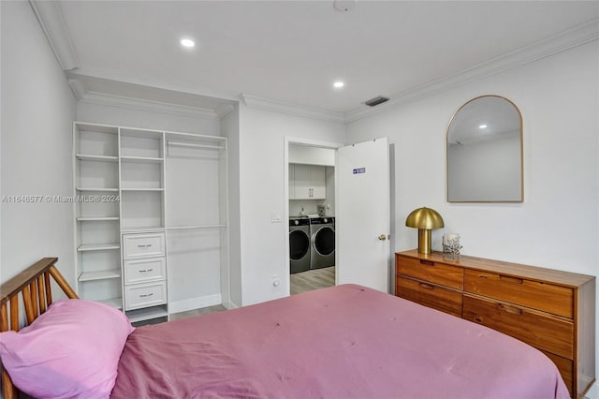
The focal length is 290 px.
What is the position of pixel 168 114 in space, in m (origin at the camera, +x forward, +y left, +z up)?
(3.39, 1.51, 0.98)

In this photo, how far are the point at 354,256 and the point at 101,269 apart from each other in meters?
2.82

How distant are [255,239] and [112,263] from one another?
1.52 meters

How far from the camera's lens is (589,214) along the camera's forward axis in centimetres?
199

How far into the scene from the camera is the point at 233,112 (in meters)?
3.35

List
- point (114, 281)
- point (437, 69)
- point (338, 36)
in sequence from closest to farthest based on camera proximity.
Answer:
point (338, 36) < point (437, 69) < point (114, 281)

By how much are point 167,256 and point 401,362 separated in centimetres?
274

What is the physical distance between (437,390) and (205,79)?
283 centimetres

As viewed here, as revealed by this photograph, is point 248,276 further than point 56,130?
Yes

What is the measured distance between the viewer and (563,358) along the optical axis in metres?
1.81

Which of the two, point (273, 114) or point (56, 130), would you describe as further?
point (273, 114)

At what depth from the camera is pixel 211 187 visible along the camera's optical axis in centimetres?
369

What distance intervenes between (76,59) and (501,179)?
3.54 metres

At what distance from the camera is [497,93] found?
96.5 inches

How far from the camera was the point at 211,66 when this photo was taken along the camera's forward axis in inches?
97.2

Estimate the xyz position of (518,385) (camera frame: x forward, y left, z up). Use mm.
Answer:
(1103, -823, -700)

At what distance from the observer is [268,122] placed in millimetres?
3385

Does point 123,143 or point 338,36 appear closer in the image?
point 338,36

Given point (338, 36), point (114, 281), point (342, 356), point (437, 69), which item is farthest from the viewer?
point (114, 281)

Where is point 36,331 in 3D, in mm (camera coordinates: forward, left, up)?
(982, 884, -441)

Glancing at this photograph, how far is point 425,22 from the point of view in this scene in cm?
189

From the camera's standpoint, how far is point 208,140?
3533 mm

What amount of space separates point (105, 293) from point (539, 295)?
3.84m
